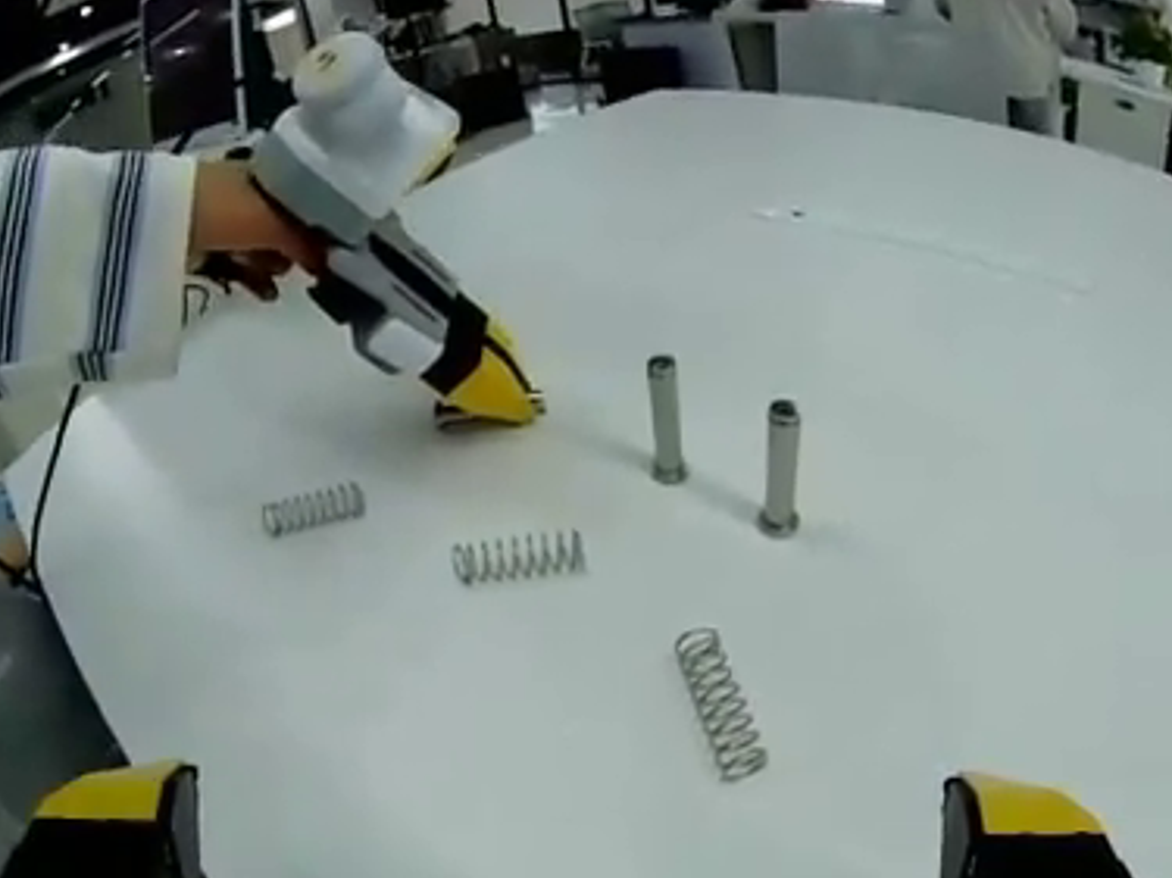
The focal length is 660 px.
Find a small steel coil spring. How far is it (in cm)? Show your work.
Location: (526, 557)
Edges: (451, 565), (582, 550)
Size in pixels = √((582 − 451)² + (565 − 550)²) = 132 px
Physical size ≈ 5.5 cm
Depth = focal length × physical size / size in pixels = 660 × 5.5 / 132 = 27.5 cm
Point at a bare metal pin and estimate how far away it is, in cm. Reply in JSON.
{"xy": [776, 520], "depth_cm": 25.6}
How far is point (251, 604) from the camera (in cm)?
28.2
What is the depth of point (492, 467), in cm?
32.4
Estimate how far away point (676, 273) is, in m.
0.448
